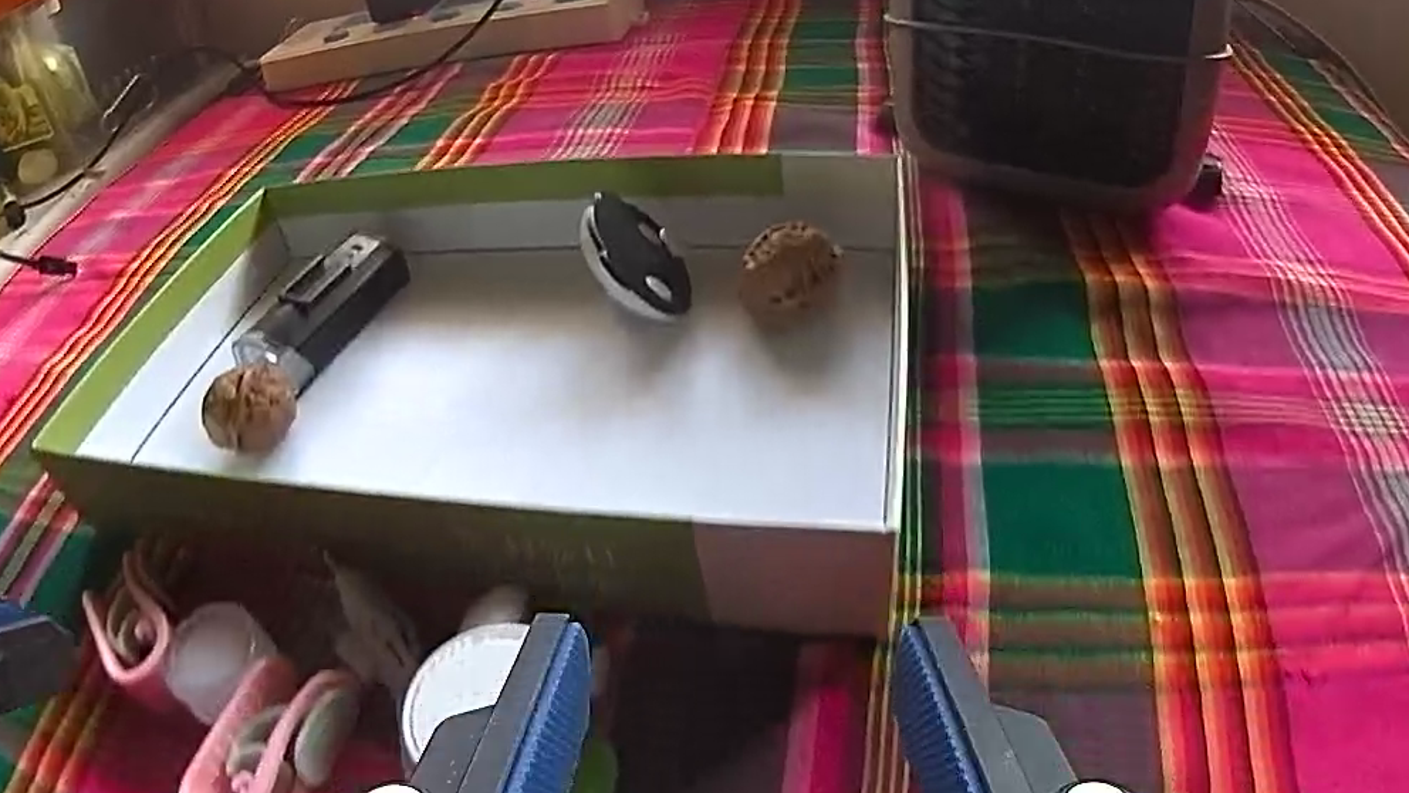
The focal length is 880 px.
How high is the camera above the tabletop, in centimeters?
16.0 cm
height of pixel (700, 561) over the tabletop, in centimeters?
2.6 cm
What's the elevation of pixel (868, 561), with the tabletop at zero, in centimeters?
2.8 cm
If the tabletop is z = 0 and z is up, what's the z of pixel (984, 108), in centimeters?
3.8 cm
